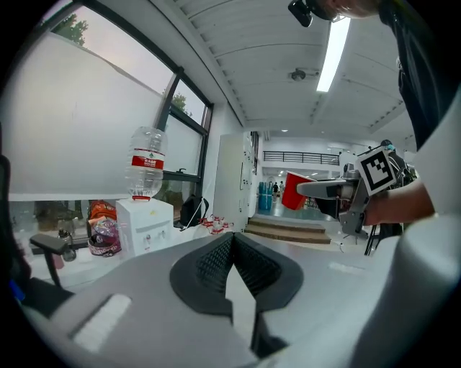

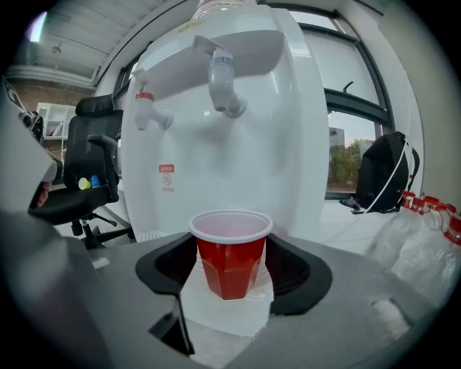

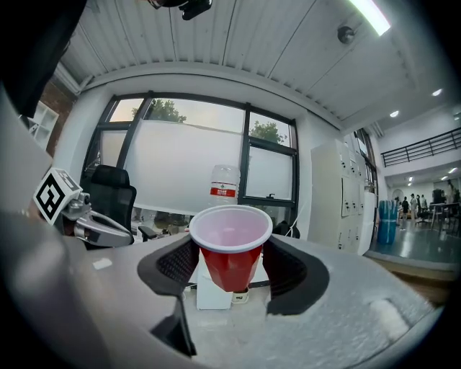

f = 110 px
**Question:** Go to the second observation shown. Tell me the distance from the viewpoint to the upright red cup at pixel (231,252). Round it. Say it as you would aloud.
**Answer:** Seven centimetres

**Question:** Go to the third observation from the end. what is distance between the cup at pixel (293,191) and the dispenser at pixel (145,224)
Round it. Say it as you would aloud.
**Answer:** Sixty-six centimetres

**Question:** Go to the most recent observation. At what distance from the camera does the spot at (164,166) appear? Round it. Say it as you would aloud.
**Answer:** One hundred twenty-one centimetres

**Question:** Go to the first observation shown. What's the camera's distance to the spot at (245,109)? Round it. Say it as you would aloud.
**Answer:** Two hundred sixteen centimetres

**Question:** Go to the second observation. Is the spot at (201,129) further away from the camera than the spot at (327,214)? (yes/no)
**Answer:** No

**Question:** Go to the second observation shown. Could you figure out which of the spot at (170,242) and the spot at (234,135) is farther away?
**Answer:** The spot at (234,135)

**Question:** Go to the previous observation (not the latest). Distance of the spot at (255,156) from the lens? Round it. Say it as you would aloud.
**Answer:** Eleven centimetres

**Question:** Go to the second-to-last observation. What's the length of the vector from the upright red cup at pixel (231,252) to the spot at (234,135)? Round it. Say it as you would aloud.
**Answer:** Eleven centimetres

